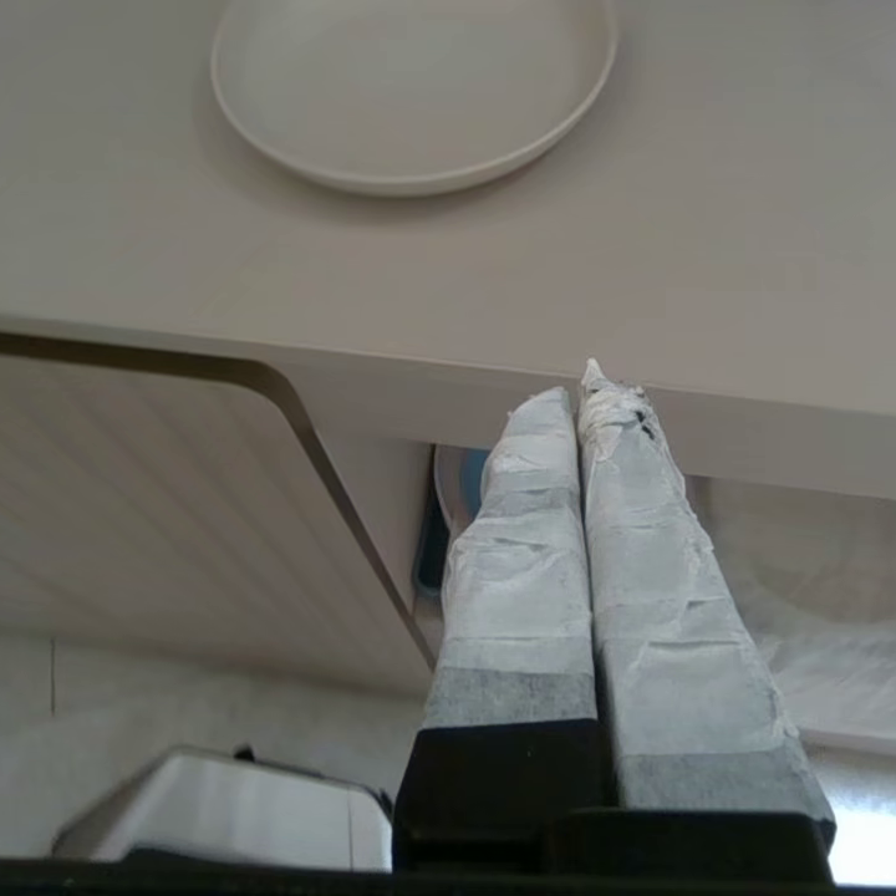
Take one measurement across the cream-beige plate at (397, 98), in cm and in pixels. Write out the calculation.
Actual span ≈ 19.1 cm
Edge pixels: (218, 98), (595, 98)
Apparent span = 595 − 218 = 377 px
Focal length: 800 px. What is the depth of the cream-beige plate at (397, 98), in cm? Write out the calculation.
Depth = focal length × actual span / apparent span = 800 × 19.1 / 377 = 40.5 cm
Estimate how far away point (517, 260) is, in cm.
36.1
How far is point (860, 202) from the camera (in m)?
0.372
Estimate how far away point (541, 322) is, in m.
0.345
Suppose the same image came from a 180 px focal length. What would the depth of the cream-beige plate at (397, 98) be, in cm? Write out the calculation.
Depth = focal length × actual span / apparent span = 180 × 19.1 / 377 = 9.1 cm
